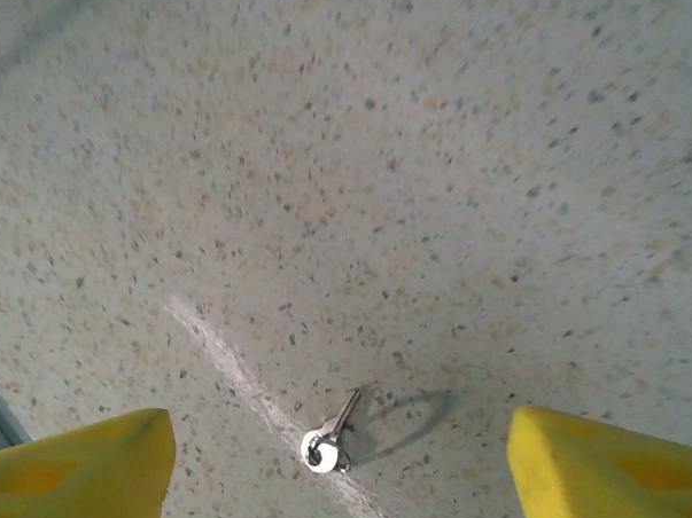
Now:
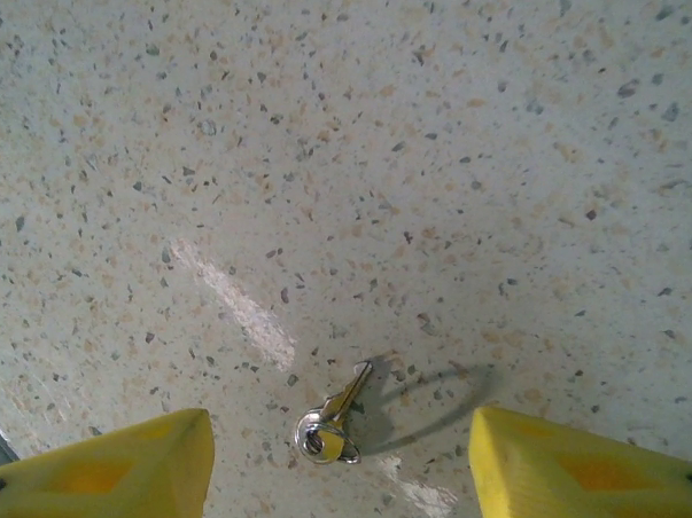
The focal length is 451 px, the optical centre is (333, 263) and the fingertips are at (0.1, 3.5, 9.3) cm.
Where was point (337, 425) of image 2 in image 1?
[333, 440]
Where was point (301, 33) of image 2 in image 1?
[306, 146]
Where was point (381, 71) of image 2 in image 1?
[365, 175]
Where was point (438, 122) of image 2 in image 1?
[406, 211]
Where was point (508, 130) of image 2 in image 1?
[455, 218]
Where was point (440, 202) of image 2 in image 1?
[408, 269]
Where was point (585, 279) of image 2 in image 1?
[513, 324]
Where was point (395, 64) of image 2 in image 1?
[374, 171]
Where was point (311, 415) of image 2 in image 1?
[312, 434]
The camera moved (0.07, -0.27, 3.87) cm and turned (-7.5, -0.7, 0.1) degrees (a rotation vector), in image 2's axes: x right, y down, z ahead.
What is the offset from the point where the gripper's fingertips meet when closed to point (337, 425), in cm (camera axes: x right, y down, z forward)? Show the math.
Match in image 1: (333, 440)
Lens distortion: small
Corrected for the turn = (333, 440) rotated by (7.5, 0.7, -0.1) degrees = (339, 375)
Parallax in y = 375 - 425 = -50 px
Pixels from centre = 375 - 263 = 112 px
Depth = (focal length * move down - pixels from centre * move ahead) / parallax = (451 * (-0.27) - 112 * 3.87) / (-50) = (-121.77 - 433.44) / (-50) = -555.21 / (-50) = 11.1 cm
Right of the camera = (x - centre x) * depth / focal length = (337 - 333) * 11.1 / 451 = 0.1 cm
Down from the camera = (y - centre y) * depth / focal length = (425 - 263) * 11.1 / 451 = 4.0 cm
Offset = (right, down, depth) - fingertips = (0.1, 4.0, 11.1) - (0.1, 3.5, 9.3) = (0.0, 0.5, 1.8) cm
Would closing now pinch that exact spot? maybe
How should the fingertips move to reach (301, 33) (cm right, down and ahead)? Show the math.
Match in image 1: (306, 146)
Lens distortion: small
Corrected for the turn = (306, 146) rotated by (7.5, 0.7, -0.1) degrees = (310, 81)
Parallax in y = 81 - 33 = 48 px
Pixels from centre = 81 - 263 = -182 px
Depth = (focal length * move down - pixels from centre * move ahead) / parallax = (451 * (-0.27) - (-182) * 3.87) / 48 = (-121.77 - (-704.34)) / 48 = 582.57 / 48 = 12.1 cm
Right of the camera = (x - centre x) * depth / focal length = (301 - 333) * 12.1 / 451 = -0.9 cm
Down from the camera = (y - centre y) * depth / focal length = (33 - 263) * 12.1 / 451 = -6.2 cm
Offset = (right, down, depth) - fingertips = (-0.9, -6.2, 12.1) - (0.1, 3.5, 9.3) = (-1.0, -9.7, 2.8) cm
Would closing now pinch that exact spot? no
